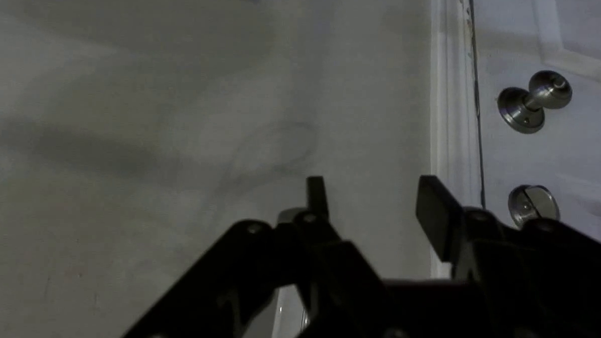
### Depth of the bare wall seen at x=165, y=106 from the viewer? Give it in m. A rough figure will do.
0.37 meters

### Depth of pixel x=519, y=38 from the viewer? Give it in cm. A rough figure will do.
48 centimeters

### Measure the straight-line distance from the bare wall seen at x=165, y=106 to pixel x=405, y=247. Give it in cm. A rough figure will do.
27 centimeters

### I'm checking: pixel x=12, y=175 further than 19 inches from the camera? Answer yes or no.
no

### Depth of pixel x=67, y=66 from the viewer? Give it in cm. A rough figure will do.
36 centimeters

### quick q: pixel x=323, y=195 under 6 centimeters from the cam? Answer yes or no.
no

